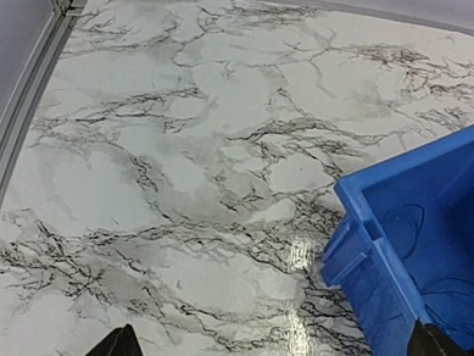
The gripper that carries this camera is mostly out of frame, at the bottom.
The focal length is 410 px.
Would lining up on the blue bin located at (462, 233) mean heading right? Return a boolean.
true
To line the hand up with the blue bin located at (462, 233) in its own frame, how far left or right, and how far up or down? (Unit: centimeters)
17.4 centimeters right; 13.5 centimeters down
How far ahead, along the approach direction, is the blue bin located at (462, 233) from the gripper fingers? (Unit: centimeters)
roughly 21.2 centimeters
